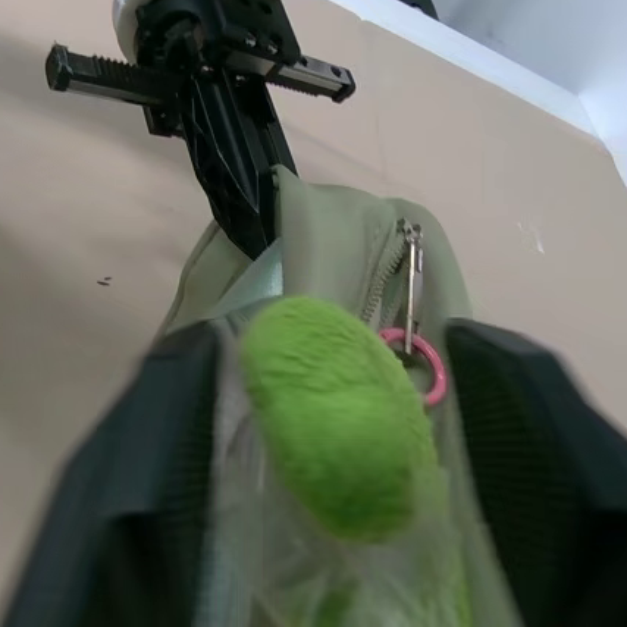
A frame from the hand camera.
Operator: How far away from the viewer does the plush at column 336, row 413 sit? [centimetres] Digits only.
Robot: 8.2
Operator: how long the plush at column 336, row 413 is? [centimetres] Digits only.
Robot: 4.0
